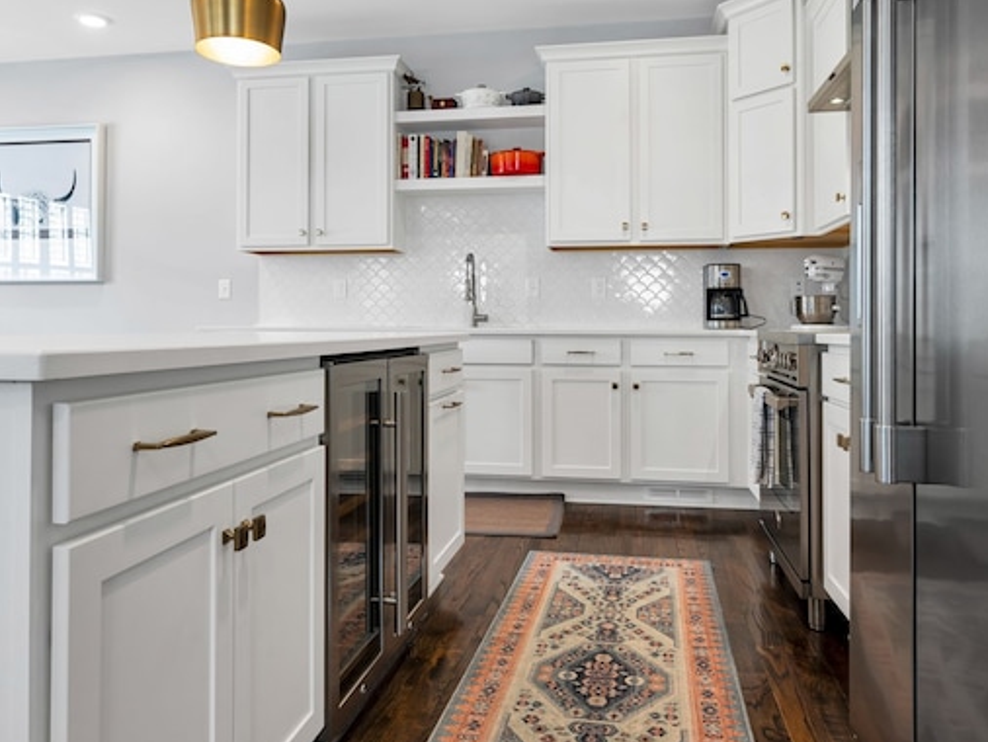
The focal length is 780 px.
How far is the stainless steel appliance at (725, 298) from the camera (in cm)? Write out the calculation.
Edges: (725, 262), (725, 327)
Physical size: about 34.9 cm
Size in pixels = 327 - 262 = 65 px
Depth = focal length * physical size / size in pixels = 780 * 34.9 / 65 = 418.8 cm
